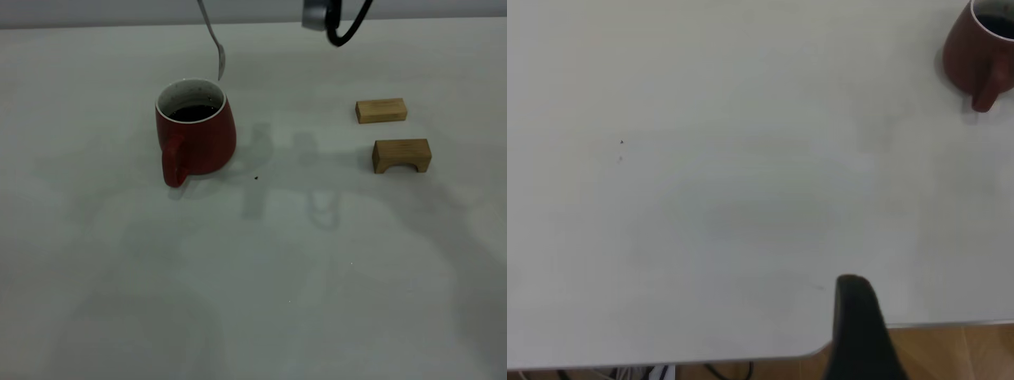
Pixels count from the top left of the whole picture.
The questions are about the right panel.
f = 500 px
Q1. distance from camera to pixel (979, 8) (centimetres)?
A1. The depth is 53.2 cm.

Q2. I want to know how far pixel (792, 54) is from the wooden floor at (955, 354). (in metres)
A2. Somewhere around 1.232 m.

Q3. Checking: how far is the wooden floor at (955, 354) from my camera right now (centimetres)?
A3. It's roughly 149.4 cm from the lens.

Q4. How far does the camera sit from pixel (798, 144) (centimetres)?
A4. I'd say 54.8 cm.

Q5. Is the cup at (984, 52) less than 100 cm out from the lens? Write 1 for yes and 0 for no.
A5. 1

